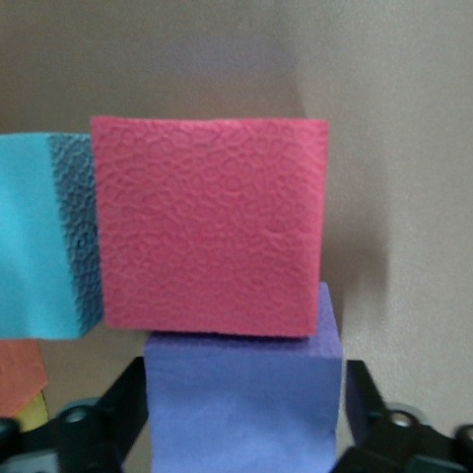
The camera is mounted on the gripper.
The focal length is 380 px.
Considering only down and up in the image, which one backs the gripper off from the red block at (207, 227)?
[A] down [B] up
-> A
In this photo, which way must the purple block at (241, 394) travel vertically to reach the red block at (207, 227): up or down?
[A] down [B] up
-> B
